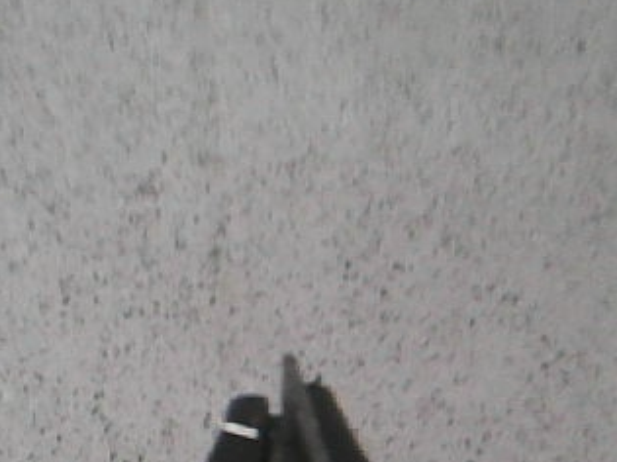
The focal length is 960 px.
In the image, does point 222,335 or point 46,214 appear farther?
point 46,214

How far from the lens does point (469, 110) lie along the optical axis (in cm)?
34.0

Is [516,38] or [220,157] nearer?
[220,157]

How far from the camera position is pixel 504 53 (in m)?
0.358

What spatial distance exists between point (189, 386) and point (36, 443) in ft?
0.142

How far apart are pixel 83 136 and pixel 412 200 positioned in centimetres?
11.5

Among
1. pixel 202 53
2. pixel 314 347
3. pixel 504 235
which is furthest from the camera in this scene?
pixel 202 53

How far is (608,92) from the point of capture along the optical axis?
344 millimetres

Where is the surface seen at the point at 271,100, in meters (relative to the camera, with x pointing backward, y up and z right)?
(-0.342, 0.047, -0.013)

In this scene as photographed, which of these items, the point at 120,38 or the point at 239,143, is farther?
the point at 120,38

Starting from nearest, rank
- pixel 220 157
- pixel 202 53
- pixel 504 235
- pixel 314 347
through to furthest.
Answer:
pixel 314 347
pixel 504 235
pixel 220 157
pixel 202 53

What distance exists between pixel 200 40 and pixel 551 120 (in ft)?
0.433

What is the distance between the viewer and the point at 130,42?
362 mm

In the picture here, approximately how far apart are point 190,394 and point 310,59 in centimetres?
14.4

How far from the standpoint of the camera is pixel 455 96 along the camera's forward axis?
0.344 metres

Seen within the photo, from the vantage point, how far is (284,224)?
0.306 m

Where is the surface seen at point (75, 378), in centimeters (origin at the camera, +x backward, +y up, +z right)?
(-27.0, -4.1, -6.5)

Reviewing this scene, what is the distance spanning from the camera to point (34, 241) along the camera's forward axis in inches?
11.84

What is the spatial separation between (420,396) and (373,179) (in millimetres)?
81

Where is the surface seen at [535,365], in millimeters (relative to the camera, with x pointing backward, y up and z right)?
(-274, -37, 63)

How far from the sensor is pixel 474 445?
0.258 metres

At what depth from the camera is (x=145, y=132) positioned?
13.07 inches

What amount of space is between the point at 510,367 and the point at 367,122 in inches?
4.09
